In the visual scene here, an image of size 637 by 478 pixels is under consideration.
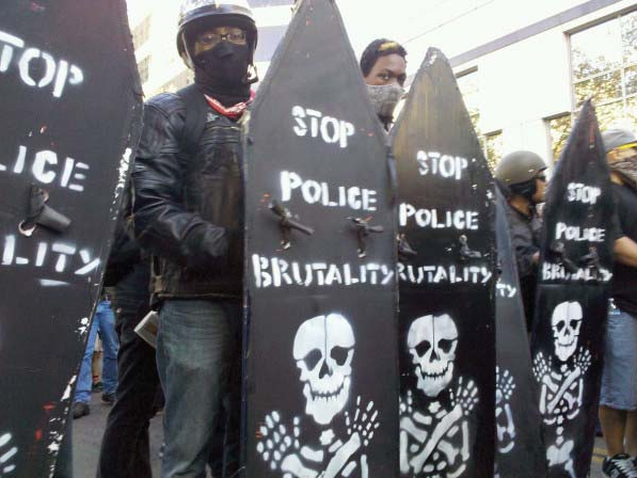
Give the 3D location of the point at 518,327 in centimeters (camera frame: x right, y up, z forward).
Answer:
(80, -35, 261)

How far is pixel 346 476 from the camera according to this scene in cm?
199

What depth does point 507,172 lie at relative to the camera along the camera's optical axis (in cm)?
331

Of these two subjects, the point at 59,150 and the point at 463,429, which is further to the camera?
the point at 463,429

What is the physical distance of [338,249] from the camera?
6.68ft

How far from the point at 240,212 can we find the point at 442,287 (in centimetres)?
85

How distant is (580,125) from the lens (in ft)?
9.58

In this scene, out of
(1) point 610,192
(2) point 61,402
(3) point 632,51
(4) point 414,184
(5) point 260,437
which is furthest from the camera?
(3) point 632,51

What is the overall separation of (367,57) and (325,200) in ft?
4.02

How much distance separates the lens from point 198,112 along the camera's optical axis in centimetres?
209

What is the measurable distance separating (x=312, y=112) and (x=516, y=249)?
138cm

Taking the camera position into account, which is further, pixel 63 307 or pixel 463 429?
pixel 463 429

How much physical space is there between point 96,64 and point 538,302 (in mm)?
1960

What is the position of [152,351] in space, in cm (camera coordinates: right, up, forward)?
(-68, -46, 266)

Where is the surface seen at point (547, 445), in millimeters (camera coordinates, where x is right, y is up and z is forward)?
(930, -837, 2650)

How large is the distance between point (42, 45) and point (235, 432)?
135 cm

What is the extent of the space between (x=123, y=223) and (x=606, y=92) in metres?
9.36

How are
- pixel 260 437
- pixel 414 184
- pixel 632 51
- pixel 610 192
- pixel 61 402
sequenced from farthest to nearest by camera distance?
pixel 632 51 > pixel 610 192 > pixel 414 184 > pixel 260 437 > pixel 61 402

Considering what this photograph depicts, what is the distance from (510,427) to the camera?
2.53 meters

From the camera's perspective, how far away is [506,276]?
266 centimetres

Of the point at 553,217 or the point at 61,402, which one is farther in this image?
the point at 553,217

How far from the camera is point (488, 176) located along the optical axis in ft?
8.26

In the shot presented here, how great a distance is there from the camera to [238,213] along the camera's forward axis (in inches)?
78.1
